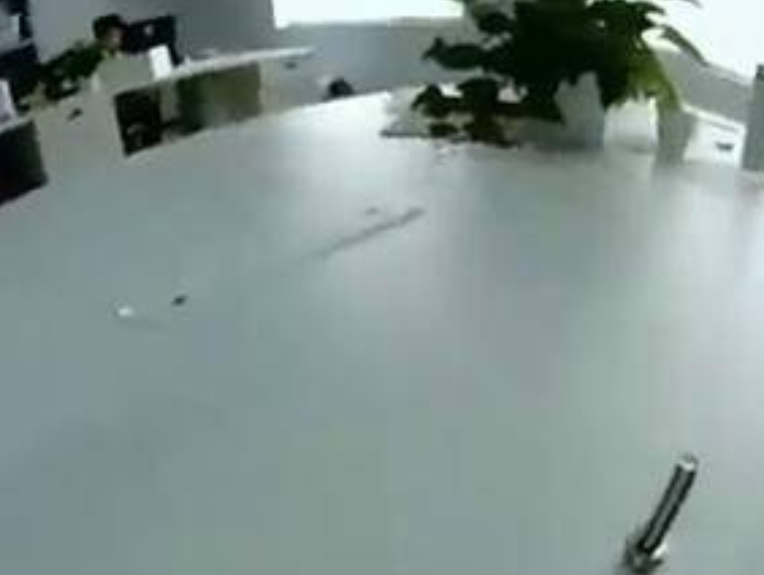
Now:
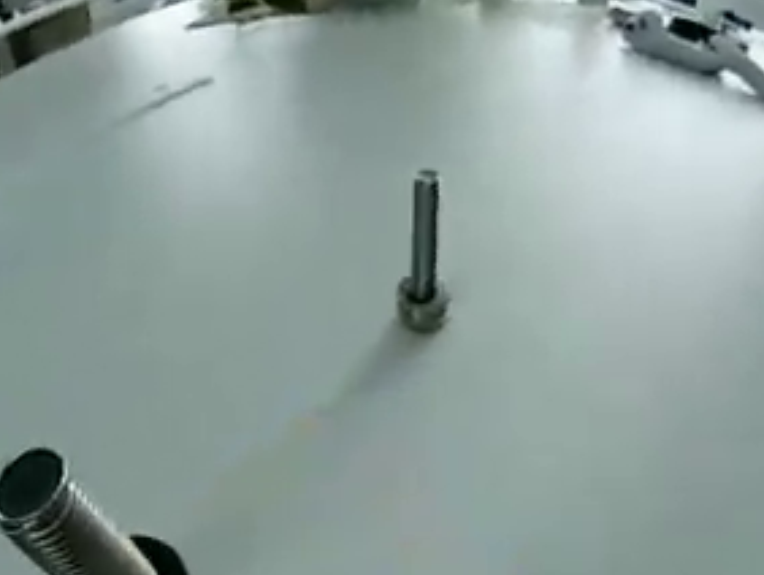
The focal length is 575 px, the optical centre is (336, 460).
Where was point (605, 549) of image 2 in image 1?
out of view
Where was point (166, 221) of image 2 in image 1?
[401, 389]
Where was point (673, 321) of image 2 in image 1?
out of view
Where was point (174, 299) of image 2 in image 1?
[418, 487]
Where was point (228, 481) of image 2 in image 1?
out of view
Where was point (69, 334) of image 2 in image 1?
[311, 496]
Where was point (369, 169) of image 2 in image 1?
[587, 374]
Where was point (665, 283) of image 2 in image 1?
out of view
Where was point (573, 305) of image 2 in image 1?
[748, 556]
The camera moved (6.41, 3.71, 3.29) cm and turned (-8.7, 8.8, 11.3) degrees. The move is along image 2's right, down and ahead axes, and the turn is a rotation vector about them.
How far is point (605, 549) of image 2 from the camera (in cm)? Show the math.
In image 1: out of view, so can't triangulate
Depth ≈ 15.1 cm
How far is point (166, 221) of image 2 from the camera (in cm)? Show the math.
In image 1: (401, 389)
Lens distortion: too large to triangulate
Depth ≈ 27.4 cm
